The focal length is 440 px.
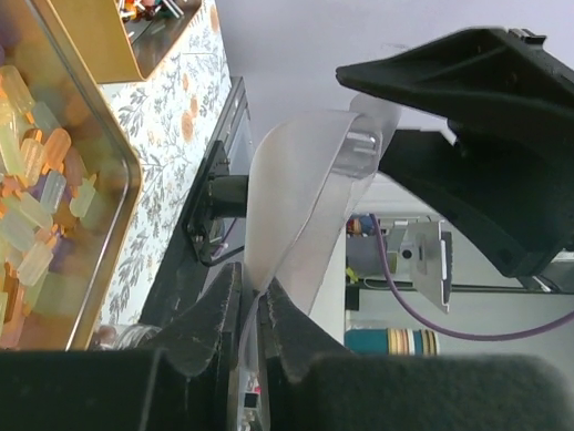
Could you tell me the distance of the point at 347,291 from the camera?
329.6 cm

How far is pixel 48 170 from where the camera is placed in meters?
0.264

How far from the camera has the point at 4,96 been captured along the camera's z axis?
232 millimetres

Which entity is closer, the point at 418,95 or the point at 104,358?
the point at 104,358

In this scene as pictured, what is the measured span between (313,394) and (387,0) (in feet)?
2.452

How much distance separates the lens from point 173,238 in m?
0.504

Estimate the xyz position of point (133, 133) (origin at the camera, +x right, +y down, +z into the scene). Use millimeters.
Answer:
(-148, -79, 410)

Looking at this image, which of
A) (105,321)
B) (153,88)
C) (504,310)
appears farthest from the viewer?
(504,310)

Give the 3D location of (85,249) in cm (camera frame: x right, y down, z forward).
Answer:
(-13.6, 2.3, 28.4)

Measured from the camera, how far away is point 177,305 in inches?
20.29

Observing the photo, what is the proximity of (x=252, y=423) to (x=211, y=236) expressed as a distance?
1.593 feet

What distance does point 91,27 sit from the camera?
295mm

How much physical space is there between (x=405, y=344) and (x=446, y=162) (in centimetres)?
258.7

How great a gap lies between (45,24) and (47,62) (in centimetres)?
2.7

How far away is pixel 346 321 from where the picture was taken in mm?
3102

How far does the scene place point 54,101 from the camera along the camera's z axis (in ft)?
0.870

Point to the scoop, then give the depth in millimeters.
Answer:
(289, 194), 146 millimeters

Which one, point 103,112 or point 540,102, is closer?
point 540,102
